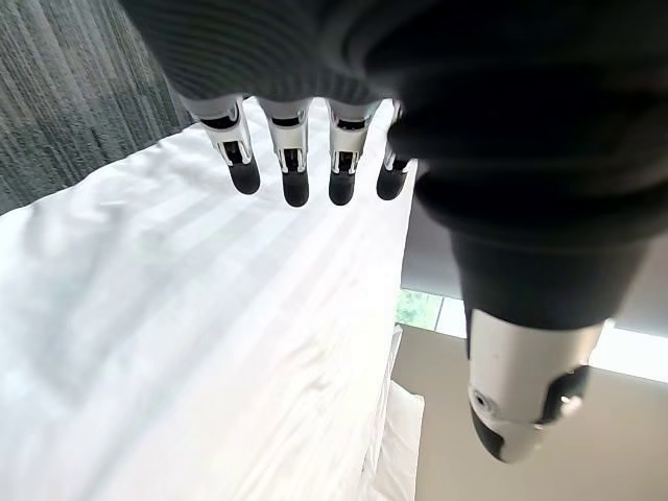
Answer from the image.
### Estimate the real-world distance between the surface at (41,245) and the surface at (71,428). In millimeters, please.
143

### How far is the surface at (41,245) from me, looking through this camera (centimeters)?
23.3

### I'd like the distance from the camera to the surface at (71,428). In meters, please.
0.162

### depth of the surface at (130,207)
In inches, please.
10.9

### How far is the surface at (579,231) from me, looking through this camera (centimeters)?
5.7

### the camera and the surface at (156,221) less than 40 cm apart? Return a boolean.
true

